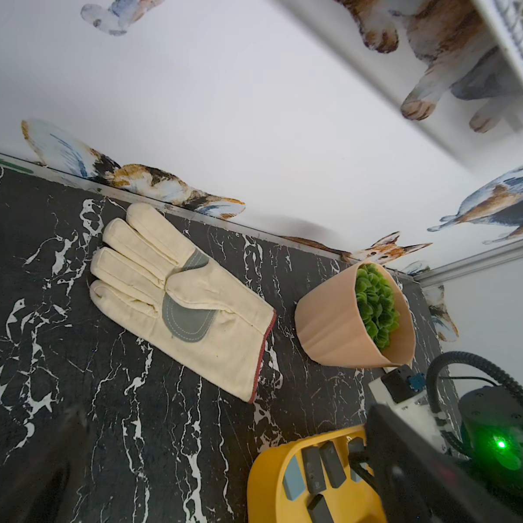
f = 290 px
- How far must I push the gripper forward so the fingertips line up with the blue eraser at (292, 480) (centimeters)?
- 13.3 cm
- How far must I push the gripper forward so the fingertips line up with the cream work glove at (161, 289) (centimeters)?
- 22.5 cm
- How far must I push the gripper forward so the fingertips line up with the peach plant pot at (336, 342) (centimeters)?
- 22.9 cm
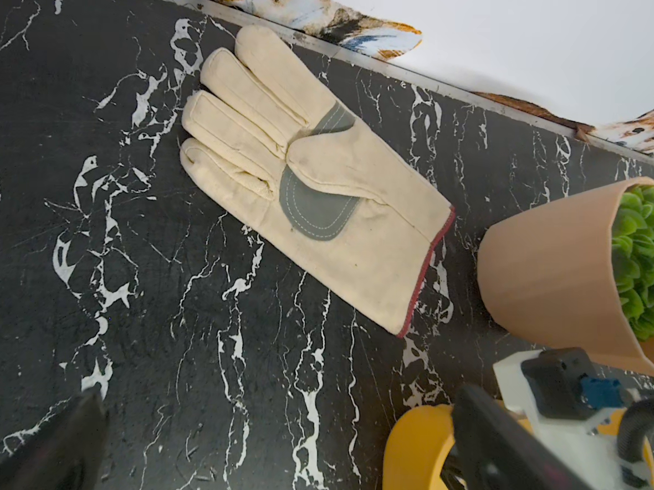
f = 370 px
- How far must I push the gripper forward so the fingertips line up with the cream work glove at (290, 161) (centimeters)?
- 20.7 cm
